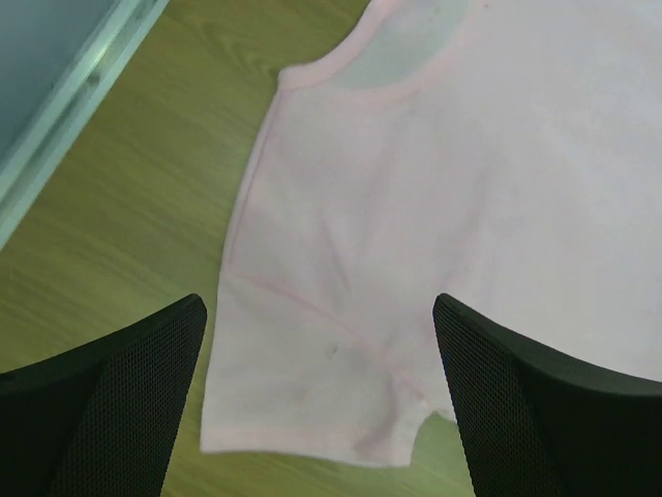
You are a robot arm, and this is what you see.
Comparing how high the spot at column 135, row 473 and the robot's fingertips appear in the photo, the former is lower.
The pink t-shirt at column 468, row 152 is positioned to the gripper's right.
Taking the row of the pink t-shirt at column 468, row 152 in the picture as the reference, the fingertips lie below it.
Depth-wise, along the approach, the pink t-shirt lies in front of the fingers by 158 millimeters.
